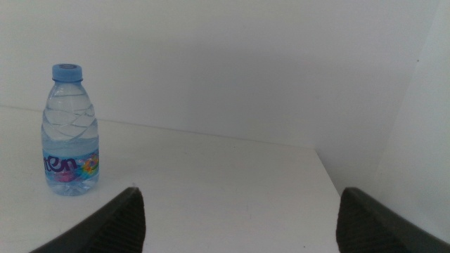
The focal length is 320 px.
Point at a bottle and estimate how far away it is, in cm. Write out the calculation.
Position in the image: (69, 133)
Edge pixels: (70, 64), (70, 195)
Size in pixels = 195 − 64 = 131 px
Real size ≈ 16.5 cm
Depth = focal length × real size / size in pixels = 320 × 16.5 / 131 = 40.3 cm
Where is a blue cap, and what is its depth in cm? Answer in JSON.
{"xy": [67, 74], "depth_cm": 36.7}
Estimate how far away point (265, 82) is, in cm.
61.7
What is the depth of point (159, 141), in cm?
60.4
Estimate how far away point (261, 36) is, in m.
0.583
